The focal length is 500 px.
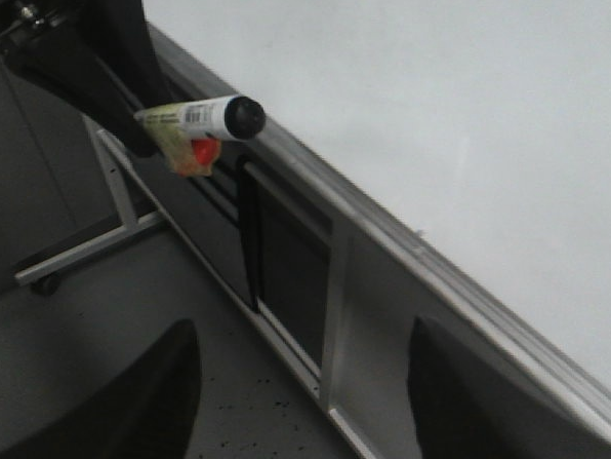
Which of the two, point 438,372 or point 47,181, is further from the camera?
point 47,181

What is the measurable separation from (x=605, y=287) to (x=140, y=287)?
1212 mm

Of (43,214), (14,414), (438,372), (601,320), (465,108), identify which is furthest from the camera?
(43,214)

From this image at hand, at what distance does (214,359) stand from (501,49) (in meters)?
1.02

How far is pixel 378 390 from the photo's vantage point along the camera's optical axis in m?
0.52

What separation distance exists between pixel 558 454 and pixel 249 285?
24.53 inches

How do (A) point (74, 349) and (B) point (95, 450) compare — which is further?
(A) point (74, 349)

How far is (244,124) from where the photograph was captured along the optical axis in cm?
18.9

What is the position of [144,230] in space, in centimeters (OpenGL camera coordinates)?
(-44.2, -0.2, -138.2)

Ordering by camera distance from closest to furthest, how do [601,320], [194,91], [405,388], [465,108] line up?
[601,320] → [465,108] → [194,91] → [405,388]

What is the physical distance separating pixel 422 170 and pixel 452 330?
0.09m

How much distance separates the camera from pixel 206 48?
0.40 meters

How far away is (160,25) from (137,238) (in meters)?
1.04

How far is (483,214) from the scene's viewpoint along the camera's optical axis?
0.26 m

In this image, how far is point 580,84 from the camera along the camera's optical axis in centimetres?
24.9

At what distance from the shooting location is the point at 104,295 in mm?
1292

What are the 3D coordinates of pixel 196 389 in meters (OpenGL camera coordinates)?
(-0.023, -0.033, -0.106)

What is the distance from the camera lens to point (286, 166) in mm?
339

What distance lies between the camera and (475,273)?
0.26 m

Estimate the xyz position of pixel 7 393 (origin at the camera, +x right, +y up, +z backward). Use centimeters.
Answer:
(-65.4, -36.0, -112.7)

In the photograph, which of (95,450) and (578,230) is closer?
(95,450)

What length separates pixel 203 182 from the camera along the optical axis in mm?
615

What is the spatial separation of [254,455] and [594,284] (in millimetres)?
930
